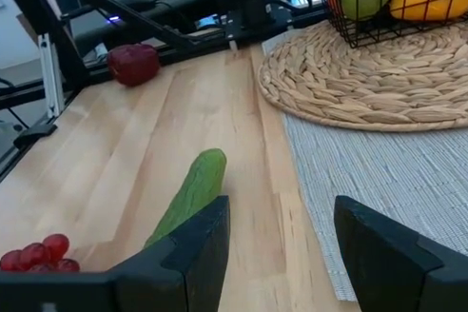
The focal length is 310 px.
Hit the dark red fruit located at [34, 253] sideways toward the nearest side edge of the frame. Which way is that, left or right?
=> left
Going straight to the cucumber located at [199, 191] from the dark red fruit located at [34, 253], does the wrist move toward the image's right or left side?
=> right
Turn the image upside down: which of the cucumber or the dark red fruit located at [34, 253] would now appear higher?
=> the dark red fruit
